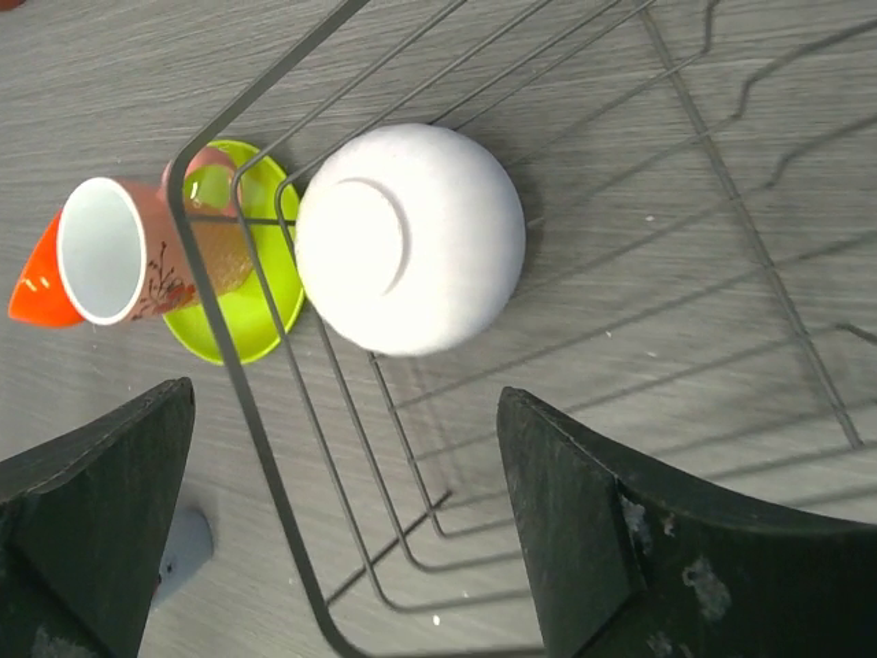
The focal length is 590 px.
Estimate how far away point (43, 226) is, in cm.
54.6
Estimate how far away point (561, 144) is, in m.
0.292
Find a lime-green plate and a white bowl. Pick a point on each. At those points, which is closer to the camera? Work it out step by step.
Lime-green plate: at (241, 305), depth ≈ 41.5 cm
White bowl: at (411, 232), depth ≈ 24.7 cm
Compare the depths: 24.7 < 41.5
Closer to the camera: white bowl
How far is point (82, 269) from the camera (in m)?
0.352
